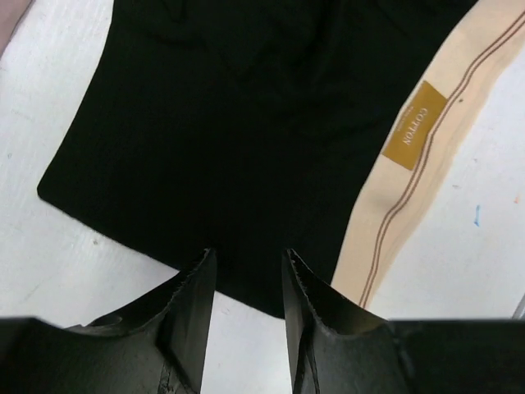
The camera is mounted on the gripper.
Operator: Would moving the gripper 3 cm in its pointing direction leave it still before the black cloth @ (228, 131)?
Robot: yes
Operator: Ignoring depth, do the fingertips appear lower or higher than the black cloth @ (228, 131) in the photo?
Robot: The fingertips are lower in the photo.
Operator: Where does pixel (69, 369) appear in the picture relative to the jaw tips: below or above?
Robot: Pixel (69, 369) appears below the jaw tips in the picture.
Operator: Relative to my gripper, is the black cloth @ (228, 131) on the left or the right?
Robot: Should be left.
